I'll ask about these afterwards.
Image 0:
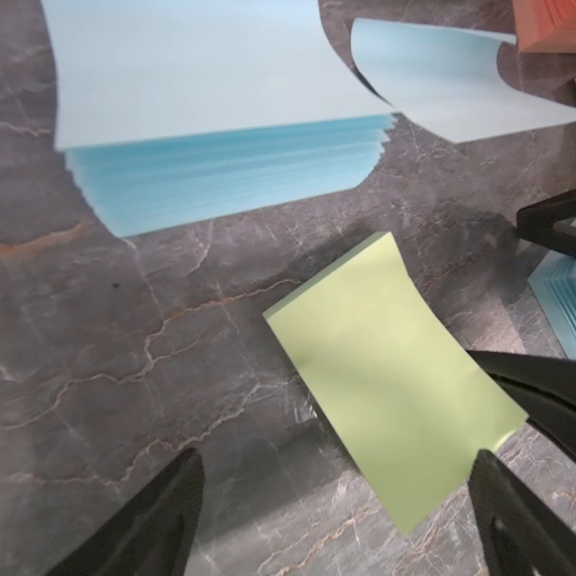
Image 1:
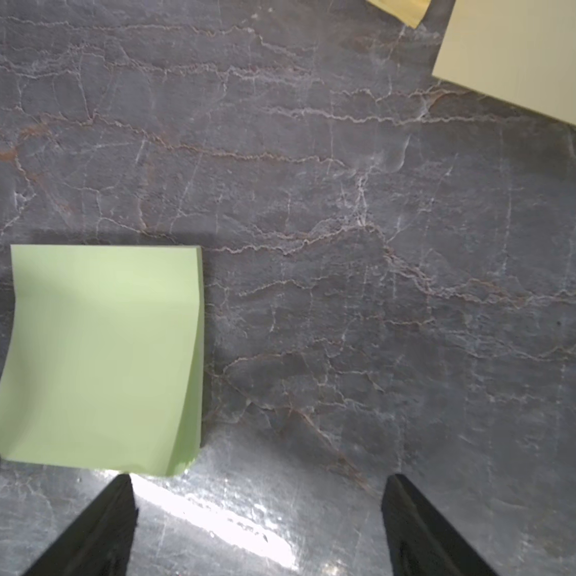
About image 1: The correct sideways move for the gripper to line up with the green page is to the left.
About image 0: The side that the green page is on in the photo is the right.
